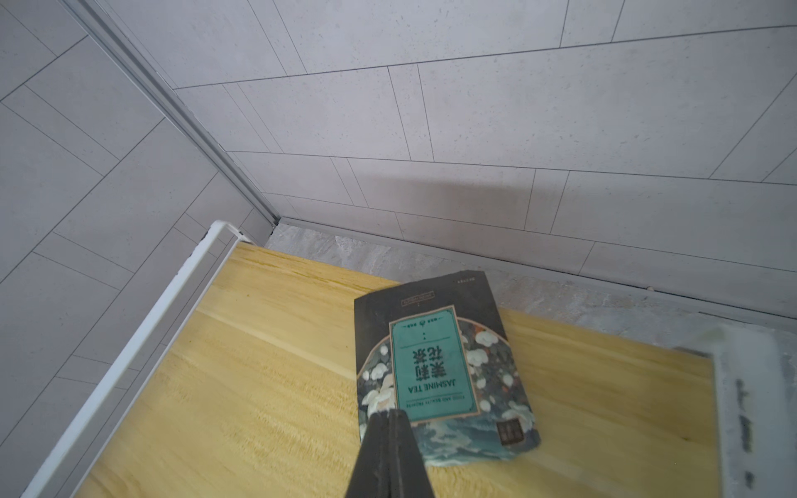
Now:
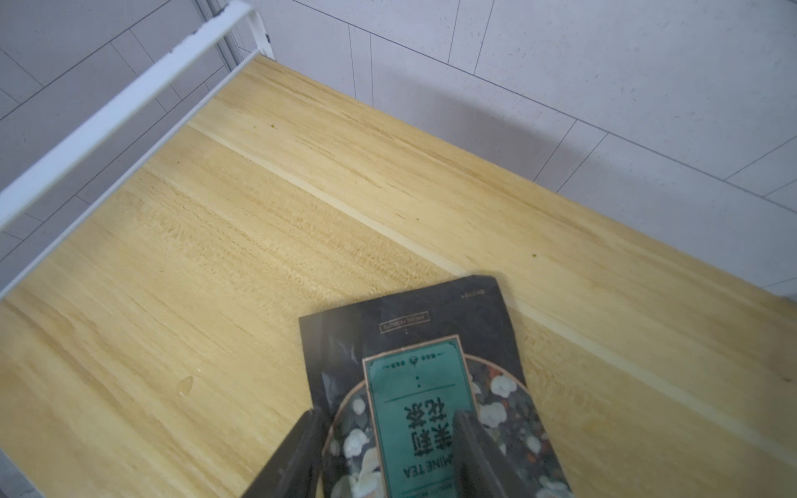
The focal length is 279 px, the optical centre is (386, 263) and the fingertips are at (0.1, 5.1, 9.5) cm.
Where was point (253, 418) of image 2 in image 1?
out of view
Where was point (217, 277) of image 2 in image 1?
[213, 428]
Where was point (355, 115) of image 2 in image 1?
[302, 270]
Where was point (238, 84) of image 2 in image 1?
[226, 269]
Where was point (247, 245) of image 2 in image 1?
[231, 397]
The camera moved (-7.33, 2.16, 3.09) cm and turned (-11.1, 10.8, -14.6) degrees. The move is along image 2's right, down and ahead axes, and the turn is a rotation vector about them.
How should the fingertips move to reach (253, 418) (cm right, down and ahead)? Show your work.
In image 1: out of view, so can't triangulate
Depth ≈ 9.8 cm
Right of the camera ≈ -4.7 cm
Down from the camera ≈ 5.1 cm
Offset = (right, down, depth) − fingertips = (-4.7, 5.1, 9.8) − (0.1, 5.1, 9.5) = (-4.8, 0.0, 0.3) cm
Between the fingers? maybe
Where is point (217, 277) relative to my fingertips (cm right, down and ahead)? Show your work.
In image 1: (213, 428)
Lens distortion: small
Corrected for the turn = (213, 428) rotated by (11.1, -10.8, 14.6) degrees = (115, 324)
Disparity in x = 115 − 217 = -102 px
Pixels from centre = 115 − 386 = -271 px
Depth = (focal length × move right − pixels from centre × move ahead) ÷ disparity = (279 × (-7.33) − (-271) × 3.09) ÷ (-102) = (-2045.07 − (-837.39)) ÷ (-102) = -1207.68 ÷ (-102) = 11.8 cm
Right of the camera = (x − centre x) × depth ÷ focal length = (217 − 386) × 11.8 ÷ 279 = -7.1 cm
Down from the camera = (y − centre y) × depth ÷ focal length = (277 − 263) × 11.8 ÷ 279 = 0.6 cm
Offset = (right, down, depth) − fingertips = (-7.1, 0.6, 11.8) − (0.1, 5.1, 9.5) = (-7.2, -4.5, 2.3) cm
Between the fingers? no
